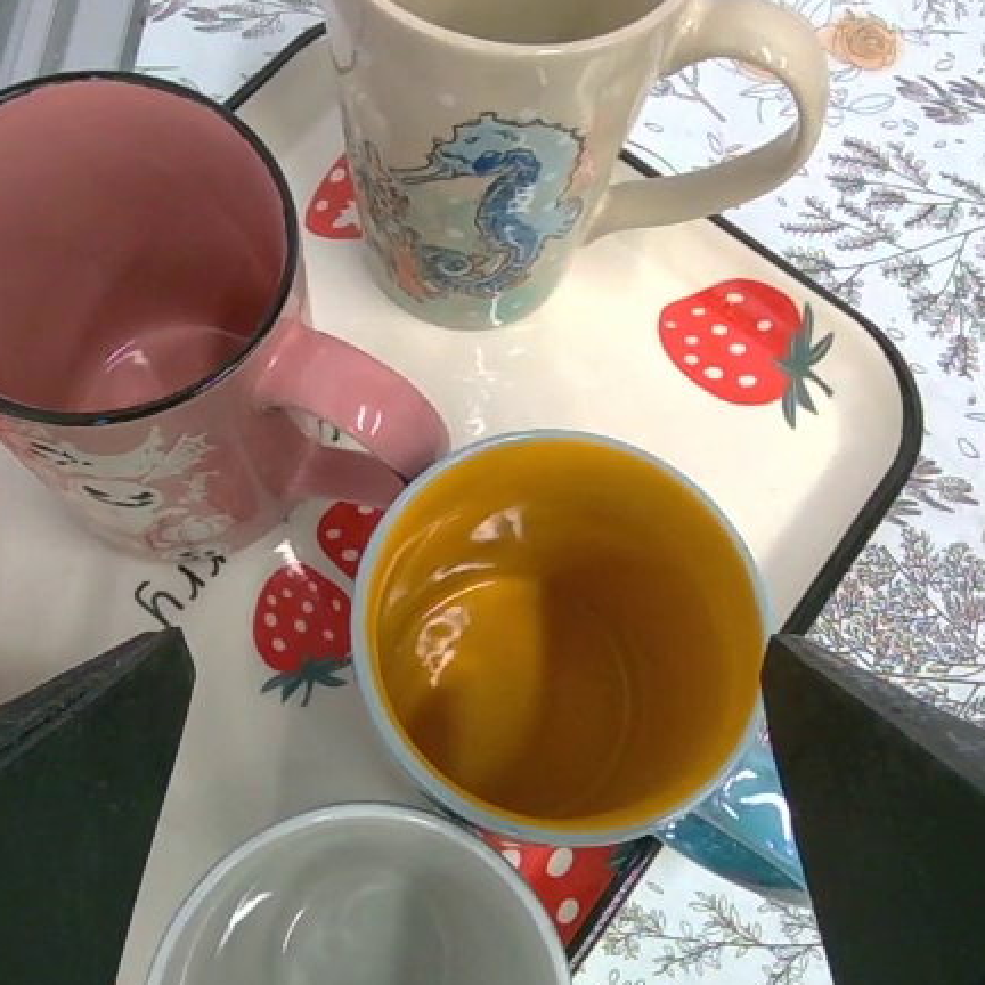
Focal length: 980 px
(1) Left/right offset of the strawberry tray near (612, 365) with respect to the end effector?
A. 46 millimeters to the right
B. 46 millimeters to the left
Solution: A.
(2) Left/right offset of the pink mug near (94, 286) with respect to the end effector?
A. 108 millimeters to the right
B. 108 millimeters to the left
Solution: B.
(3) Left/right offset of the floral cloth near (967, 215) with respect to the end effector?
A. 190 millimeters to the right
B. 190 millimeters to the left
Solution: A.
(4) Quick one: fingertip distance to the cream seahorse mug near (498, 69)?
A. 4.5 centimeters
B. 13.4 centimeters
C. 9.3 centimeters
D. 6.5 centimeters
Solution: B.
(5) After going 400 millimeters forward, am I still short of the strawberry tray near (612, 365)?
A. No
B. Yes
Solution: A.
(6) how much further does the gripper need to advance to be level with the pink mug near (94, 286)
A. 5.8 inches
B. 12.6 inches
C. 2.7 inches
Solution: A.
